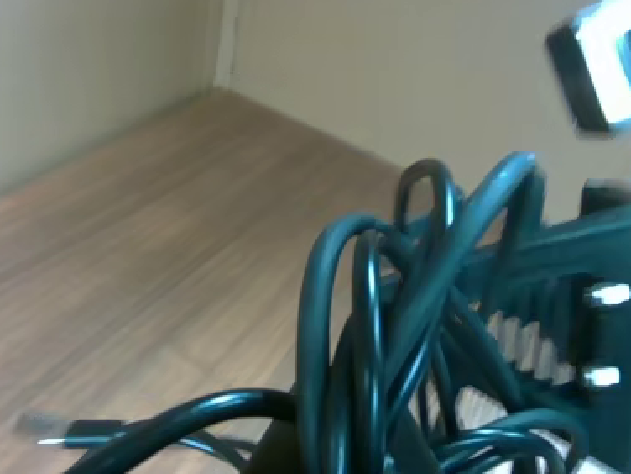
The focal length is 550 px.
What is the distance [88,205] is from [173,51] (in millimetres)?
299

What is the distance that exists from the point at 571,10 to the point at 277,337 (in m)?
0.528

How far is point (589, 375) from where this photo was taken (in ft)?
0.458

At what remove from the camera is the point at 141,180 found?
72.4cm

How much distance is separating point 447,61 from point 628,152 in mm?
272

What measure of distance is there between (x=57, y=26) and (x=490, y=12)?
535mm

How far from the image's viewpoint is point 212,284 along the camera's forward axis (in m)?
0.613

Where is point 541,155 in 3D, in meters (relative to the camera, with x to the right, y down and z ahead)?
(0.320, -0.115, 0.748)

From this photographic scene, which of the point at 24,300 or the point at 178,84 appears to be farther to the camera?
the point at 178,84

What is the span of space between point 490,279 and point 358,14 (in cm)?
72.3

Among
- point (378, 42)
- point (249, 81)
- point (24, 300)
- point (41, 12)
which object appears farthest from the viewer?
point (249, 81)

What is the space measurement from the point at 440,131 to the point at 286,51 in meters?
0.284

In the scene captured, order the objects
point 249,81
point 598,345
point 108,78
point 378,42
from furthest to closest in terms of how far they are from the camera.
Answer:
point 249,81
point 378,42
point 108,78
point 598,345

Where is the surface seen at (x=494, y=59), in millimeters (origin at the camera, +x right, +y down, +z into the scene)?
(244, -241, 717)

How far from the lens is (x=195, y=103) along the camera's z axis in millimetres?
902

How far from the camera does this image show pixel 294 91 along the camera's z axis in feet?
2.959

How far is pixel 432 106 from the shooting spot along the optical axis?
0.794 meters

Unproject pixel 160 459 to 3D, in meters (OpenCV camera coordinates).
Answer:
(-0.126, 0.182, 0.460)

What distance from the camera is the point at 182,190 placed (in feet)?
2.380

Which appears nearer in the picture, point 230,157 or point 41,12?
point 41,12

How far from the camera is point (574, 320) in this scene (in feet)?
0.469

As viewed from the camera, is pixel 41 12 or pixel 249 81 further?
pixel 249 81

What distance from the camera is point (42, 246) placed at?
1.994ft
